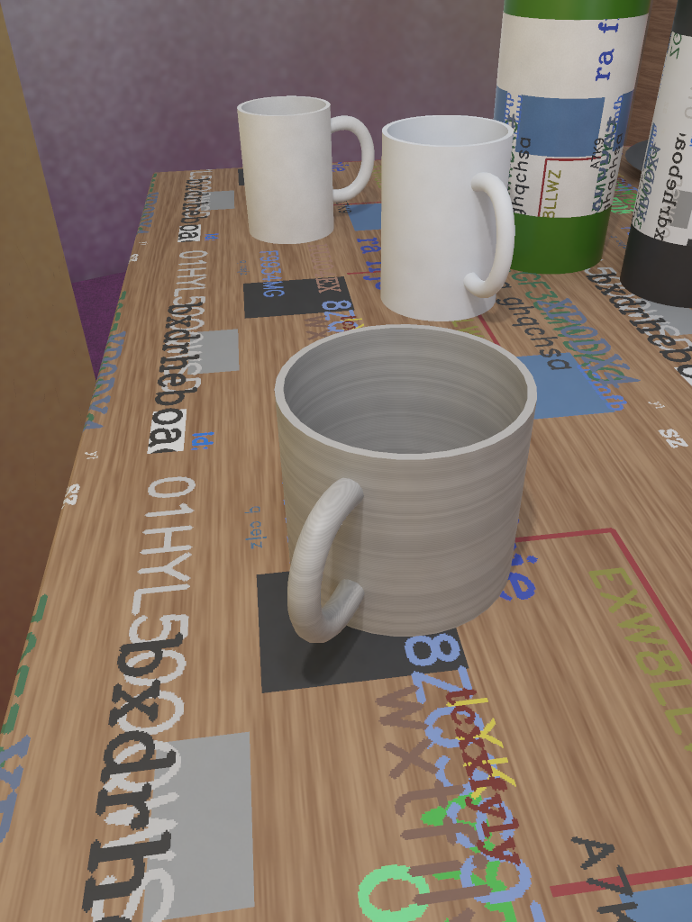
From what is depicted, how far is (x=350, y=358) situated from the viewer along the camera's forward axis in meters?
0.295

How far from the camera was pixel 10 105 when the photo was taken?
2.174 ft

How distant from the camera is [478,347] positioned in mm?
283

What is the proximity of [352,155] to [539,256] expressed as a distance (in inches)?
112.64

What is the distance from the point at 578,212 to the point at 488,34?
3.158m

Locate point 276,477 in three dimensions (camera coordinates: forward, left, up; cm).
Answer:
(34.6, 3.2, -0.8)

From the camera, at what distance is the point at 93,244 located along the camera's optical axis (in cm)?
280.6

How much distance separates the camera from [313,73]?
9.461ft

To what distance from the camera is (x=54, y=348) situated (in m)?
0.730

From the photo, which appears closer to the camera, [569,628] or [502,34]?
[569,628]

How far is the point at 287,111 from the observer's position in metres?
0.588

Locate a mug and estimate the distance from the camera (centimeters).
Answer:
(445,215), 43.2 centimeters

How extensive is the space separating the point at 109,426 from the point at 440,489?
8.49 inches

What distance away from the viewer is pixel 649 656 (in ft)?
0.854

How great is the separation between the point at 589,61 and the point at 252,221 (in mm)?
265

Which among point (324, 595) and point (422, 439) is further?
point (422, 439)

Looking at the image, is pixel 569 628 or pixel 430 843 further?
pixel 569 628

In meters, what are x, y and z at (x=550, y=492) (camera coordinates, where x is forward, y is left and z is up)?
(0.333, -0.091, -0.014)
